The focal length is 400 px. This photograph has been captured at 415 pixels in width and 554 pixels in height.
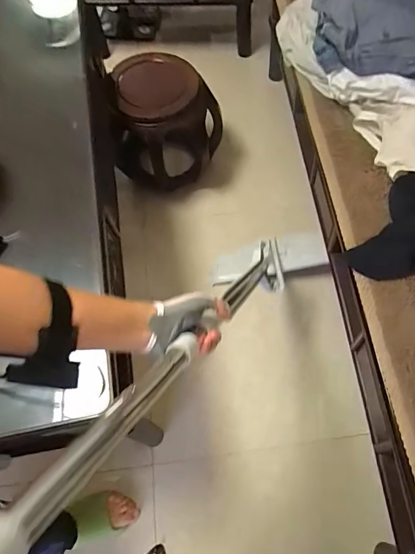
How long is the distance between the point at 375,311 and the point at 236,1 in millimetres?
1422

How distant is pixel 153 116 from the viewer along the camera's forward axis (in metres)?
1.259

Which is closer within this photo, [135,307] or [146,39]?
[135,307]

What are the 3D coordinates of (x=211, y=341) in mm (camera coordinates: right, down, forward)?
(8, 84, 512)

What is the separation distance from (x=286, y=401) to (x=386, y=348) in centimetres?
47.0

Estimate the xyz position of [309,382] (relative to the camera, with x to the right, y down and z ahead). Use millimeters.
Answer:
(322, 333, 1206)

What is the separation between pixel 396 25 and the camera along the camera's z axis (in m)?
0.964

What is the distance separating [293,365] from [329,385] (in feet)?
0.417

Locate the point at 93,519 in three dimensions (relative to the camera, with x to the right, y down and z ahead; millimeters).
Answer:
(-283, 617, 1007)

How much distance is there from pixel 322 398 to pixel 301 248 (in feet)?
1.543

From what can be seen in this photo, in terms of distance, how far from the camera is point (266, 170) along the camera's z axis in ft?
4.999

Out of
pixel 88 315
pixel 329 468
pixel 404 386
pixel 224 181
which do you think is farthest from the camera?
pixel 224 181

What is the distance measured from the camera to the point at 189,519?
105.8 cm

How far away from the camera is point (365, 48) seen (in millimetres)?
999

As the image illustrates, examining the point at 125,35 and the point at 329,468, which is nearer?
the point at 329,468

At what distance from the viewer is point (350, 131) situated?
3.483 ft

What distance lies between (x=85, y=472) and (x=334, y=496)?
1027 mm

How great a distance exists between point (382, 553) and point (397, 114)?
3.731 feet

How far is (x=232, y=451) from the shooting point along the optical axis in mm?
1115

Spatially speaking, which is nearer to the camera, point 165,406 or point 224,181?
point 165,406

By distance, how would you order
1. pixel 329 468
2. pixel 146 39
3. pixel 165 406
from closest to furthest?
pixel 329 468, pixel 165 406, pixel 146 39

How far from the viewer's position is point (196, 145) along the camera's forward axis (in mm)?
1473

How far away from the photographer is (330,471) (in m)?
1.071
